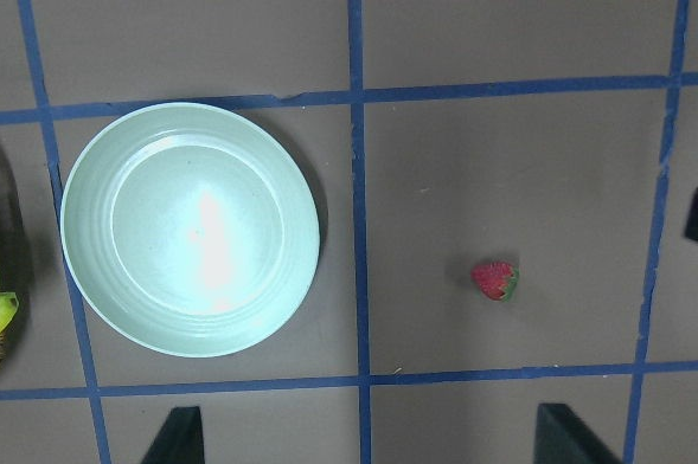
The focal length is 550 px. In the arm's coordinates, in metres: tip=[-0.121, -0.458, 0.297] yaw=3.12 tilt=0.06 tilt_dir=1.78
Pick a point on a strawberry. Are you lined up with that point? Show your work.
Strawberry: pixel (497, 278)
Spot straight below the gripper: (345, 234)
Error right in the image ≈ 0.117 m
Error up in the image ≈ -0.032 m
Image right, in the arm's axes = (cos(yaw), sin(yaw)) = (cos(3.12), sin(3.12)) = (-1.000, 0.022)
Image up, in the arm's axes = (-sin(yaw), cos(yaw)) = (-0.022, -1.000)
Move = error right × image right + error up × image up = 0.117 × (-1.000, 0.022) + (-0.032) × (-0.022, -1.000) = (-0.116, 0.035) m
Goal = tip + move = (-0.121, -0.458) + (-0.116, 0.035) = (-0.237, -0.423) m
Distance to move = √((-0.116)² + 0.035²) = 0.121 m
Lined up (within 0.02 m)? 0.121 ≥ 0.02, so no
